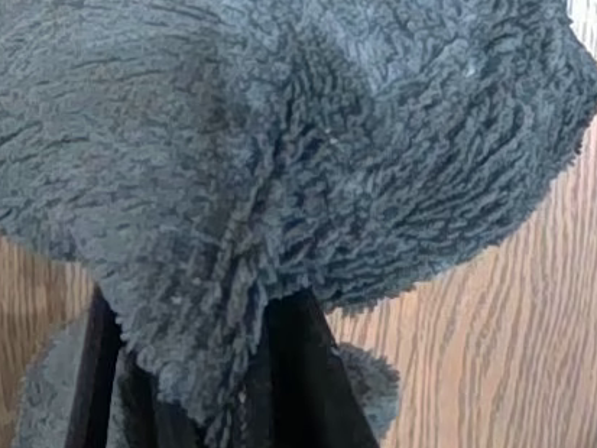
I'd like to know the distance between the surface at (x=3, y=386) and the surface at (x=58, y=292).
6.6 cm
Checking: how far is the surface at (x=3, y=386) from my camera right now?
50.4 cm
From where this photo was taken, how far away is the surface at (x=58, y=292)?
49.3 cm
